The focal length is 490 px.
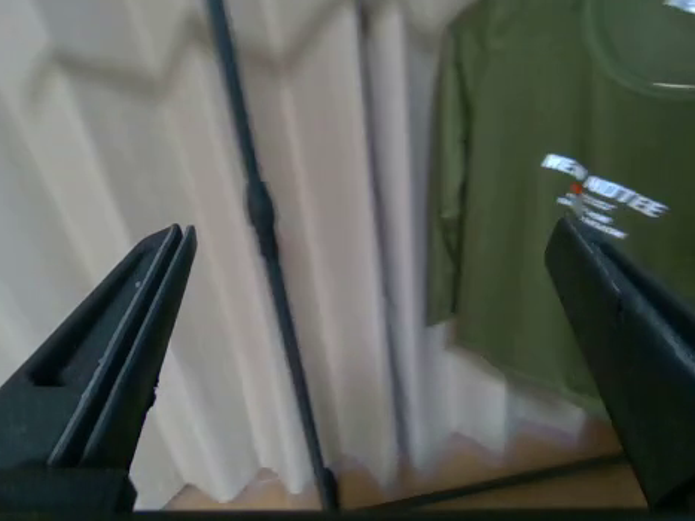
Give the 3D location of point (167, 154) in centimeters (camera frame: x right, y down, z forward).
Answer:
(-26.3, -15.5, 69.6)

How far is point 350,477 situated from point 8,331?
778mm

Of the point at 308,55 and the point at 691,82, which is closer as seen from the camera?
the point at 691,82

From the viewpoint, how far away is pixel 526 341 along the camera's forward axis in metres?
0.786

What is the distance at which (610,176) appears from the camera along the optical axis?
581mm

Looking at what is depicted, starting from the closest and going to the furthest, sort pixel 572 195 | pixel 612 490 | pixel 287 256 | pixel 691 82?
pixel 691 82 < pixel 572 195 < pixel 287 256 < pixel 612 490

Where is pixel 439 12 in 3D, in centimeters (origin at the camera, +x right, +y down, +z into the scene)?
(12.3, -33.4, 65.6)

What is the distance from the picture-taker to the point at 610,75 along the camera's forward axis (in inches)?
20.84

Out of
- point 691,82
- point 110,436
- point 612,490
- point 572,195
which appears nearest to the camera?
point 110,436

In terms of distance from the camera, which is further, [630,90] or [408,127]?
[408,127]

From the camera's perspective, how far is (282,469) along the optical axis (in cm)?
109.4

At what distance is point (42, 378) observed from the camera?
9.8 centimetres

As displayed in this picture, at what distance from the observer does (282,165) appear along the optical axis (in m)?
0.742

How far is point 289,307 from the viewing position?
0.640 metres

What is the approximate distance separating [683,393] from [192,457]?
1108mm

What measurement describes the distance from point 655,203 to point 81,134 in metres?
0.701

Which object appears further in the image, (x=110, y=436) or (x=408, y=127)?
(x=408, y=127)

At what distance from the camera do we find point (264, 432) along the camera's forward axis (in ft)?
3.479

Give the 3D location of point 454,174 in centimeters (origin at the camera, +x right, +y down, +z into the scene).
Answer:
(15.6, -12.7, 72.7)

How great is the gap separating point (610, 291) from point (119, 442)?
125 mm

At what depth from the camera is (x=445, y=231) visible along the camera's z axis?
2.597 feet

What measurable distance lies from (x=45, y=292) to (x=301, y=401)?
453mm

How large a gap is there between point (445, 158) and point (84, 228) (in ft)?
1.824
